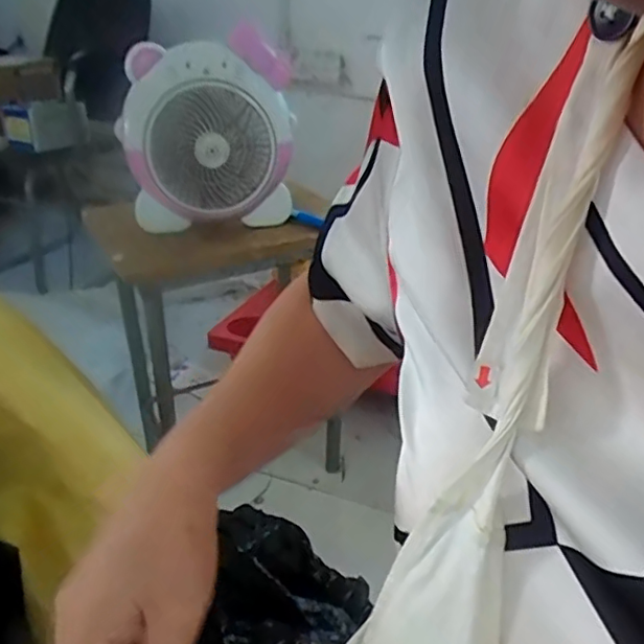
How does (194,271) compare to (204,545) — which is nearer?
(204,545)

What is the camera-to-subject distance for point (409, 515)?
0.252m

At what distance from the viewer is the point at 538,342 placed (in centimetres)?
19.7

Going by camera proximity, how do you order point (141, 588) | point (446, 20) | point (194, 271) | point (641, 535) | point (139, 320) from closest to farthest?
point (641, 535) → point (446, 20) → point (141, 588) → point (194, 271) → point (139, 320)

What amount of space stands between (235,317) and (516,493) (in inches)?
54.21

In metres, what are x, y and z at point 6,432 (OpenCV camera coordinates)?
(-0.418, 0.146, 0.841)

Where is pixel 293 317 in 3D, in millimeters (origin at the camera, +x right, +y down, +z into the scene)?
(-19, -3, 424)

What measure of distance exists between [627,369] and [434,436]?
0.263 feet

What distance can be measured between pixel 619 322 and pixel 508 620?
10.9cm

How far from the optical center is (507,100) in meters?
0.209

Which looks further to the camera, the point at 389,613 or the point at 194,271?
the point at 194,271

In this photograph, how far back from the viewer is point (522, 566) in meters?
0.212

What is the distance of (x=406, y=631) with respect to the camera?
0.247 meters

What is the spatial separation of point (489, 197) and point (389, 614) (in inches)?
6.57

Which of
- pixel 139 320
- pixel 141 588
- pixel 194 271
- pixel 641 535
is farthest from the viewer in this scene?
pixel 139 320

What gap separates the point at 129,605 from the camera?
291 millimetres

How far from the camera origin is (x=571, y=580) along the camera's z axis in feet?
0.669

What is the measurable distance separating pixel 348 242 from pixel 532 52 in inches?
6.46

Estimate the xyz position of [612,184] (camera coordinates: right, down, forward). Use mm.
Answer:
(83, -39, 181)

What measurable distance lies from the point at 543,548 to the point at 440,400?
64 mm

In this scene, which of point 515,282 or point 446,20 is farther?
point 446,20

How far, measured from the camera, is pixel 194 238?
3.183 ft

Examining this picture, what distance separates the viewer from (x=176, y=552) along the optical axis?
0.302 metres
